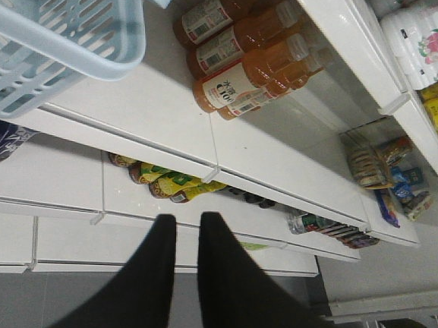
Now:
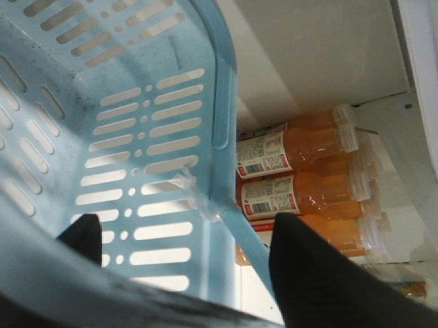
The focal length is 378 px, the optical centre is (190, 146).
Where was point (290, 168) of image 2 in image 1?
[230, 19]
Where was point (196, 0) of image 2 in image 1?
out of view
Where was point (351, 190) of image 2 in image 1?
[280, 21]
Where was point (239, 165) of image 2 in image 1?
[189, 30]
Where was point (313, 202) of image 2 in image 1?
[253, 40]
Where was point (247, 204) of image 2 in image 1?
[202, 61]
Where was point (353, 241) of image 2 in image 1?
[286, 58]
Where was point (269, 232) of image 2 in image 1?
[223, 73]
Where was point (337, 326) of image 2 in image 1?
on the gripper
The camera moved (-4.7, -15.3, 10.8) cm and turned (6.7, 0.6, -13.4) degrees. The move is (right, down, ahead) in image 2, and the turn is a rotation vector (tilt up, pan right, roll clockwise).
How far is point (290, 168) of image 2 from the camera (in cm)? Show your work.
Match in image 1: (230, 19)
Lens distortion: small
With the camera's turn undone = (230, 19) rotated by (-6.7, -0.6, 13.4) degrees = (247, 78)
Shift in y = 78 - 168 = -90 px
Pixels from centre = 78 - 146 = -68 px
Depth = (focal length · move down - pixels from centre · move ahead) / shift = (378 · (-15.3) - (-68) · 10.8) / (-90) = (-5783.4 - (-734.4)) / (-90) = -5049 / (-90) = 56.1 cm
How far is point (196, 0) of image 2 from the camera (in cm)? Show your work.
Match in image 1: out of view, so can't triangulate
Depth by eye ≈ 29.9 cm
